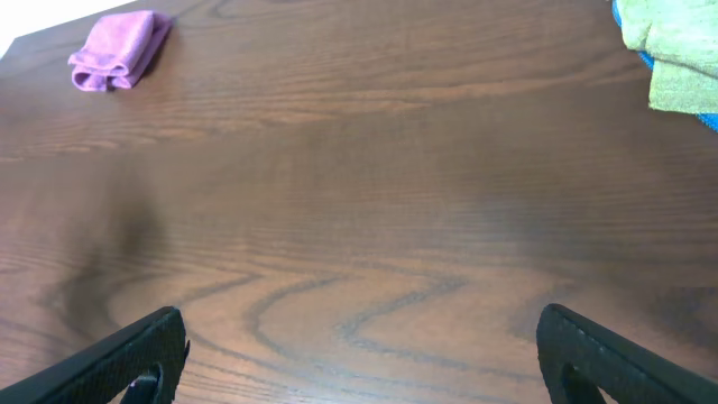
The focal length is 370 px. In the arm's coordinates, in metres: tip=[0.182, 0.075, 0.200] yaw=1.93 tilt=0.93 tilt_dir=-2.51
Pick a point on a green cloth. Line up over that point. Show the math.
Green cloth: at (669, 28)
Going straight down, the gripper lands at: (451, 362)
Error right in the image ≈ 0.197 m
Error up in the image ≈ 0.234 m
Image right, in the arm's axes = (cos(yaw), sin(yaw)) = (cos(1.93), sin(1.93)) = (-0.352, 0.936)
Image up, in the arm's axes = (-sin(yaw), cos(yaw)) = (-0.936, -0.352)
Move = error right * image right + error up * image up = 0.197 * (-0.352, 0.936) + 0.234 * (-0.936, -0.352) = (-0.288, 0.102) m
Goal = tip + move = (0.182, 0.075) + (-0.288, 0.102) = (-0.106, 0.177) m
Distance to move = sqrt((-0.288)^2 + 0.102^2) = 0.306 m
Lined up before the move (within 0.02 m)? 0.306 >= 0.02, so no
